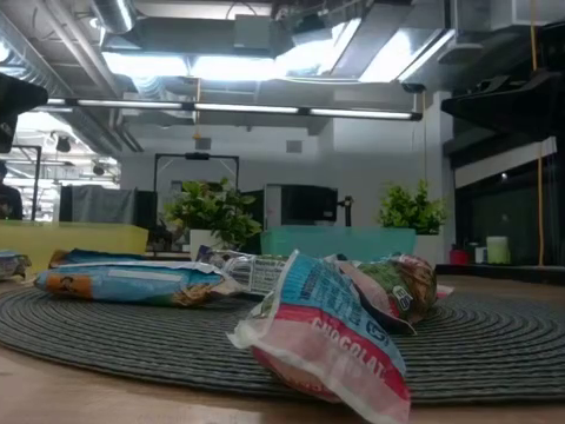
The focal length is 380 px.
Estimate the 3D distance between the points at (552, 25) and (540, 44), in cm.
2.7
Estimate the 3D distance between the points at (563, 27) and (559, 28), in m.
0.004
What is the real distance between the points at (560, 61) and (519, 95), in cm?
6.7
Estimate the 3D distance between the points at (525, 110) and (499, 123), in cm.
2.5
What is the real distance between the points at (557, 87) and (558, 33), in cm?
7.2
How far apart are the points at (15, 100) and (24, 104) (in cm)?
1.1
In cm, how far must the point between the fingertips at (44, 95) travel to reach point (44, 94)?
0.4
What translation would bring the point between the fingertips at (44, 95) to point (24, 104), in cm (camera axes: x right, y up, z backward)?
-1.9, -0.9, 0.2
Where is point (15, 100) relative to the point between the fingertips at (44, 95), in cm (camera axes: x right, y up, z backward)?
-2.2, -0.8, 1.3
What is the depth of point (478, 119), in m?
0.371
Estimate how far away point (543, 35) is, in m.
0.381
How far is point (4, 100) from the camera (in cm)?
37.1
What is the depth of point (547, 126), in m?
0.344
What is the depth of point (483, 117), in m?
0.369
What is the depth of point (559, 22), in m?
0.354
